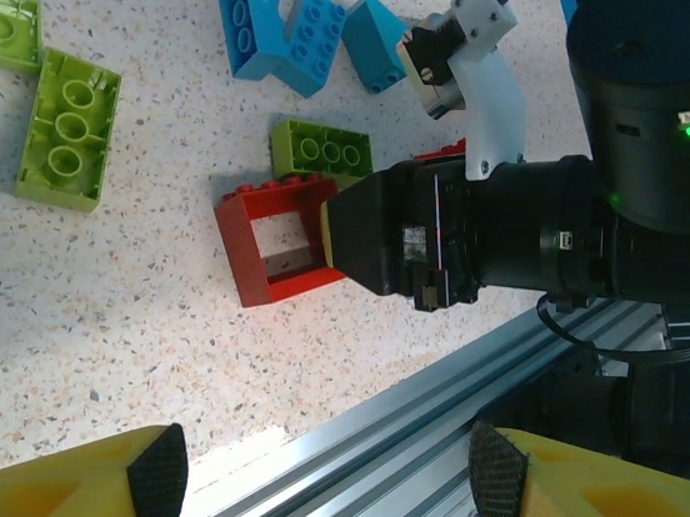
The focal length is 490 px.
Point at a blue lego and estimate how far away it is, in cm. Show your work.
Position in the image: (374, 30)
Edge pixels: (354, 6), (399, 79)
Apparent size = sqrt((399 - 354)^2 + (79 - 6)^2) = 86 px
Actual size: about 5.8 cm
Depth = focal length * actual size / apparent size = 490 * 5.8 / 86 = 33.0 cm
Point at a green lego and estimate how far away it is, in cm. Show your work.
Position in the image: (65, 152)
Edge pixels: (54, 205), (86, 63)
Apparent size = sqrt((86 - 54)^2 + (205 - 63)^2) = 146 px
Actual size: about 6.6 cm
Depth = focal length * actual size / apparent size = 490 * 6.6 / 146 = 22.2 cm
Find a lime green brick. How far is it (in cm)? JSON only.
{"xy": [306, 146], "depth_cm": 29.1}
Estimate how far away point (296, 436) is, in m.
0.28
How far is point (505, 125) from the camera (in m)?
0.21
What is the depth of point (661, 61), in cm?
11.0
